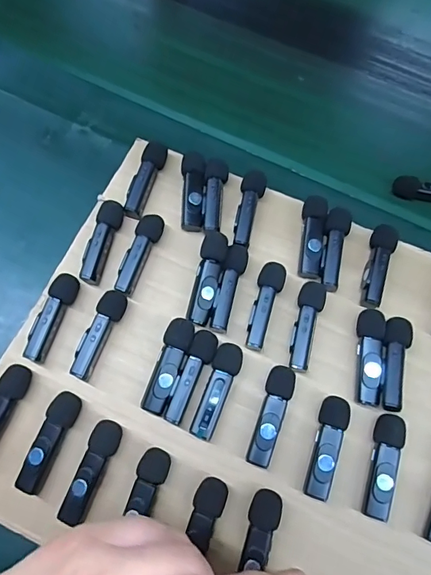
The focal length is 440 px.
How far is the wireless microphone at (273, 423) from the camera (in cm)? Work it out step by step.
Edge pixels: (285, 366), (258, 466)
Real size across the view ≈ 7.0 cm
Apparent size = √((285 - 258)² + (466 - 366)²) = 104 px
Depth = focal length × real size / apparent size = 440 × 7.0 / 104 = 29.6 cm
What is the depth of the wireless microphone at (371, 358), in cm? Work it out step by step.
Edge pixels: (371, 309), (371, 406)
Real size across the view ≈ 6.8 cm
Apparent size = 406 - 309 = 97 px
Depth = focal length × real size / apparent size = 440 × 6.8 / 97 = 30.8 cm
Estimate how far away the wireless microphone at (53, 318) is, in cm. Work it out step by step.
Edge pixels: (71, 275), (29, 359)
Real size across the view ≈ 6.7 cm
Apparent size = √((71 - 29)² + (359 - 275)²) = 94 px
Depth = focal length × real size / apparent size = 440 × 6.7 / 94 = 31.4 cm
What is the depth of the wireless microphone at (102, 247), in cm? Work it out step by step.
Edge pixels: (115, 201), (88, 283)
Real size across the view ≈ 6.6 cm
Apparent size = √((115 - 88)² + (283 - 201)²) = 86 px
Depth = focal length × real size / apparent size = 440 × 6.6 / 86 = 33.8 cm
